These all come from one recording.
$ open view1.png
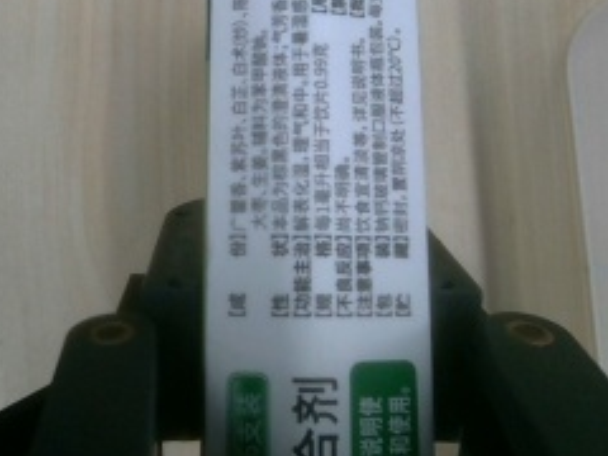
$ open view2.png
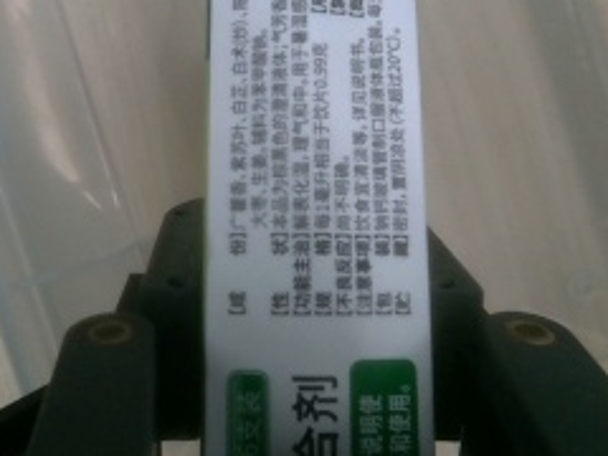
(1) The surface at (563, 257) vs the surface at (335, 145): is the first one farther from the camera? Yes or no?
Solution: yes
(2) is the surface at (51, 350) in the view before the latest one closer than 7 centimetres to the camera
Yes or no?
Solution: no
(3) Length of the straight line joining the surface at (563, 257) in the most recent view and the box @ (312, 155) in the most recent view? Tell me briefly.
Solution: Approximately 17.4 centimetres.
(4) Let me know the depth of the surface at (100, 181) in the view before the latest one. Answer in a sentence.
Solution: The depth is 17.7 centimetres.
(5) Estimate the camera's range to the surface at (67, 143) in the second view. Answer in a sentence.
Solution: The depth is 19.1 centimetres.
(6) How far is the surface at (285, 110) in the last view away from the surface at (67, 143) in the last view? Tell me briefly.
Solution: Roughly 14.4 centimetres.
